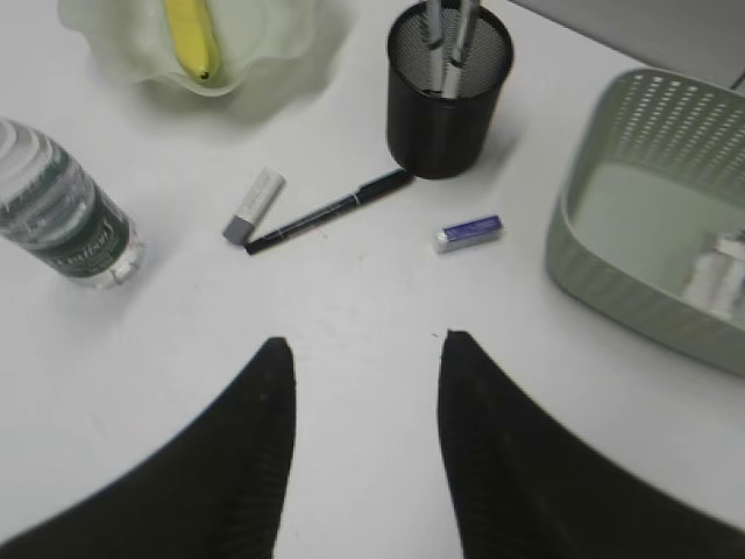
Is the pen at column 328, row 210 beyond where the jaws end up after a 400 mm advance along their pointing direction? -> no
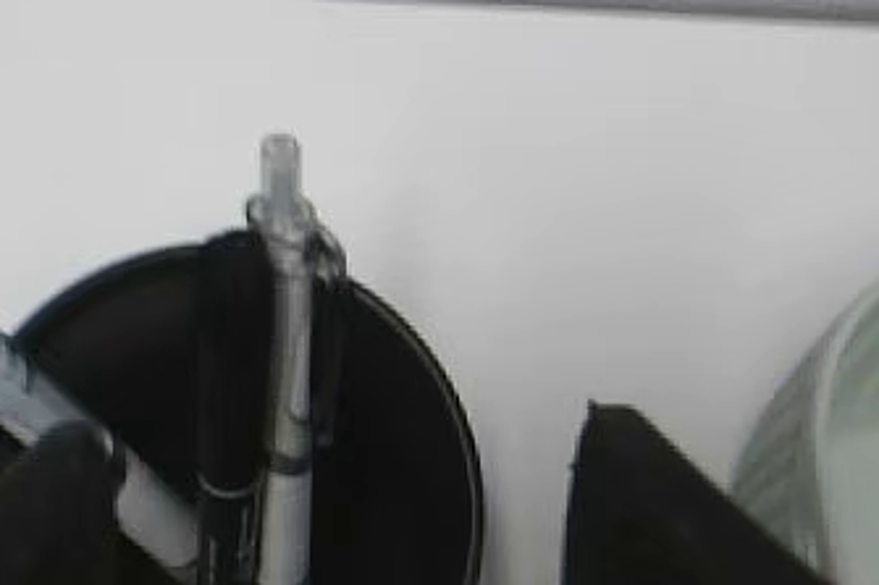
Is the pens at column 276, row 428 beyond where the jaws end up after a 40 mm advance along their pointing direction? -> yes
